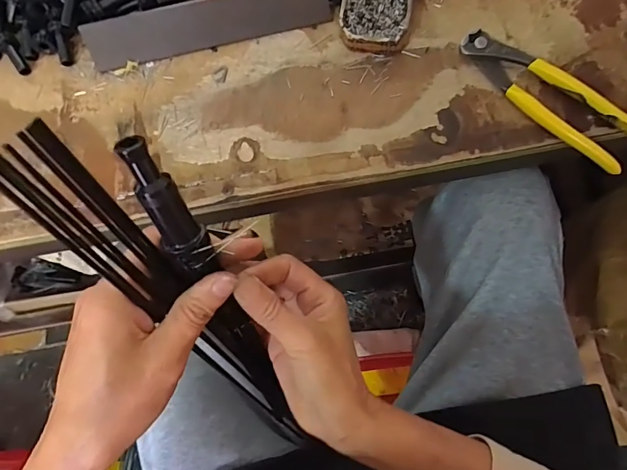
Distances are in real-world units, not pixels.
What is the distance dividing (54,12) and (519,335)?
0.520m

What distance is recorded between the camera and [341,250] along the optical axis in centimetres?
105.7

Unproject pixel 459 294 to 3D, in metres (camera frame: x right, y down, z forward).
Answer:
(0.146, 0.060, 0.408)

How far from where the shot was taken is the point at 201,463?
1.333 feet

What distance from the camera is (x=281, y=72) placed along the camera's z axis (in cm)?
38.2

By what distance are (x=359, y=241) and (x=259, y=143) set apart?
71.5 centimetres

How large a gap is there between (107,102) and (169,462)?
13.29 inches

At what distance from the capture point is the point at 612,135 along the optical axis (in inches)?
12.73

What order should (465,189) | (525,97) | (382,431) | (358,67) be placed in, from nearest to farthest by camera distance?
1. (382,431)
2. (525,97)
3. (358,67)
4. (465,189)

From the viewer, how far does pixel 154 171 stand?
0.206 m

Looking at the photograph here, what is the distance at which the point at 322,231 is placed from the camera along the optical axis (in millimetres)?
1070

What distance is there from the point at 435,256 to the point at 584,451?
0.248 meters

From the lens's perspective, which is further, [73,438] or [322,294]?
[322,294]

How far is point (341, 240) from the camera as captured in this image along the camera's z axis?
1055 mm

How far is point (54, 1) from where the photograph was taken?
411 mm

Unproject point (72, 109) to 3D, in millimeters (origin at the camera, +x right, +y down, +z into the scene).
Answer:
(-214, -112, 400)

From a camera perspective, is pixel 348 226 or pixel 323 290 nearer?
pixel 323 290

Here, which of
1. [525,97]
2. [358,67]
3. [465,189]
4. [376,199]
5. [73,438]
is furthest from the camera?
[376,199]

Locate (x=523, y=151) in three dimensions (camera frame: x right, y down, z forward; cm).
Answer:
(17.5, -7.0, 33.3)

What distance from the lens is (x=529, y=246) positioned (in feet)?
1.207

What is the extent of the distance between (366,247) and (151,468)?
72.4 cm

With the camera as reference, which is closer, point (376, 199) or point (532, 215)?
point (532, 215)

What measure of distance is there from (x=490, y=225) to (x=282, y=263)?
0.215 m
